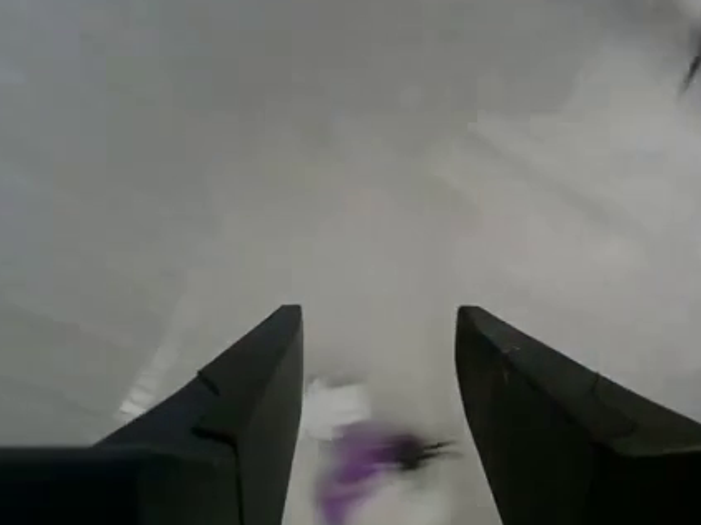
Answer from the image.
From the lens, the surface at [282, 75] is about 126 millimetres away.
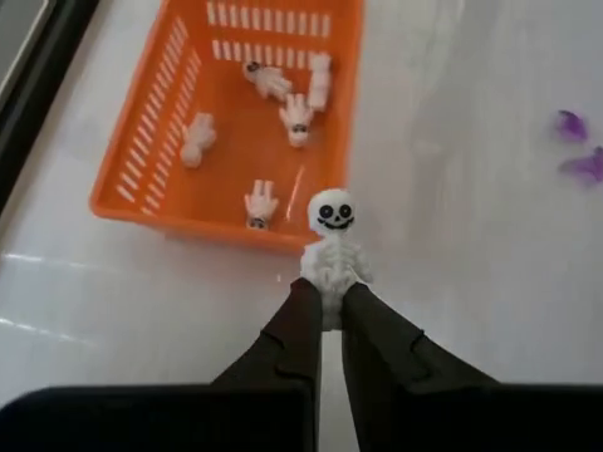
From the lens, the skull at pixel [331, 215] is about 102 millimetres away.
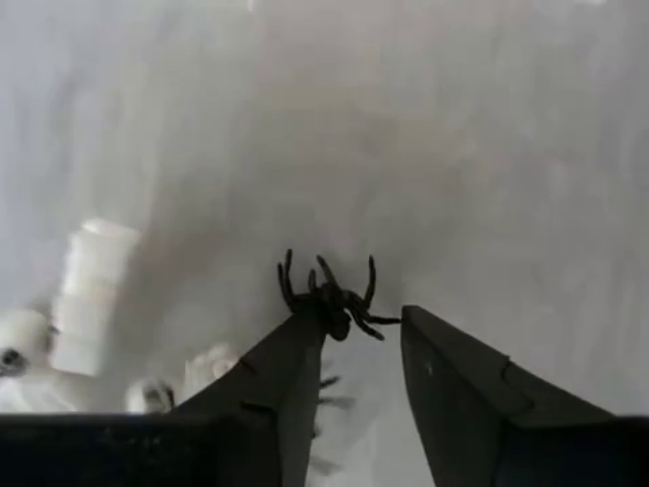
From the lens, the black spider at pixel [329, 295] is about 88 millimetres away.
